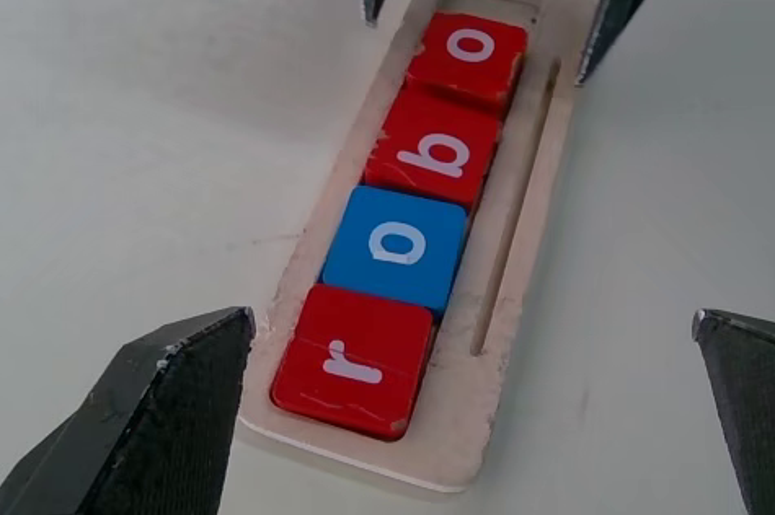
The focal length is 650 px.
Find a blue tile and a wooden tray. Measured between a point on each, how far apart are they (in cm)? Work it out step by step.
Blue tile: pixel (397, 240), depth ~ 16.1 cm
Wooden tray: pixel (438, 455), depth ~ 14.2 cm
Difference in the image plane ~ 5.0 cm
Depth difference = 16.1 - 14.2 = 1.9 cm
Straight-line distance = sqrt(difference in the image plane**2 + depth difference**2) = sqrt(5.0**2 + 1.9**2) = 5.3 cm
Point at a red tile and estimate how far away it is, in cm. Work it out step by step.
Location: (354, 357)
Edges: (290, 341), (420, 378)
Apparent size = sqrt((420 - 290)**2 + (378 - 341)**2) = 135 px
Actual size ~ 3.1 cm
Depth = focal length * actual size / apparent size = 650 * 3.1 / 135 = 14.9 cm
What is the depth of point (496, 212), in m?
0.17
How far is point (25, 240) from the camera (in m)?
0.17
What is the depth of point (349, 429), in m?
0.14
